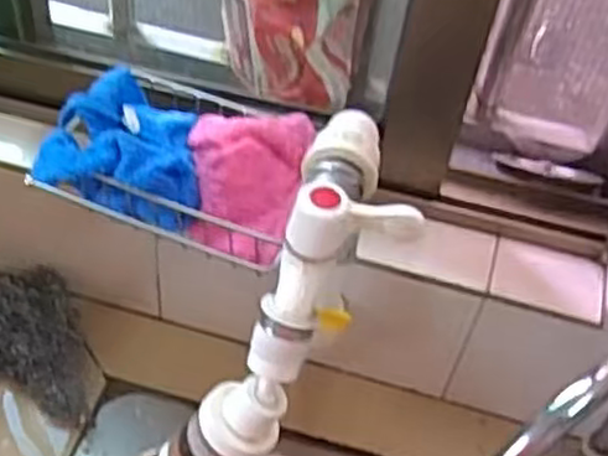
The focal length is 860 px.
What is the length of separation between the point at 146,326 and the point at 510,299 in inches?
12.40

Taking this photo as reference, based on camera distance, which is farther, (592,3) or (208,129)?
(592,3)

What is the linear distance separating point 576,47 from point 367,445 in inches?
31.41

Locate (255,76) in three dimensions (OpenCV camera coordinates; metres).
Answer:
(-0.038, -0.117, 0.674)

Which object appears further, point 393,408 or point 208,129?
point 393,408

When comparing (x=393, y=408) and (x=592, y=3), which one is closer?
(x=393, y=408)

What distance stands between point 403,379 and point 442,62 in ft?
0.886

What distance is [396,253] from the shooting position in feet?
2.056

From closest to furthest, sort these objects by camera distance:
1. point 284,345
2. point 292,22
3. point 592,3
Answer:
point 284,345 < point 292,22 < point 592,3

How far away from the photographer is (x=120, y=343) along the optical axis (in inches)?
29.39

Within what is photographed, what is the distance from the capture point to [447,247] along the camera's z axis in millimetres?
633

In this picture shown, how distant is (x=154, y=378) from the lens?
75.1 cm

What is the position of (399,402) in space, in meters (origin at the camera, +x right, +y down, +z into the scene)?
(0.079, 0.146, 0.723)

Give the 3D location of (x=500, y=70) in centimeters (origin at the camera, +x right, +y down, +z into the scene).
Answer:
(15.1, -12.1, 69.2)

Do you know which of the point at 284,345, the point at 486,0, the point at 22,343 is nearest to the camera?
the point at 284,345

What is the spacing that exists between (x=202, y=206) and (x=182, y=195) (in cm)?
2.2

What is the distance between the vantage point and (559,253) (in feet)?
2.092

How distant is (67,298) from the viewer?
69.4cm

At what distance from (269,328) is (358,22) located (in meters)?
0.355

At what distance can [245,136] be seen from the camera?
0.565m

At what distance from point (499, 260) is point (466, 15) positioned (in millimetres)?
180

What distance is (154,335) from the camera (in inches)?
29.50

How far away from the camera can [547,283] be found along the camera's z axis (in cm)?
62.2
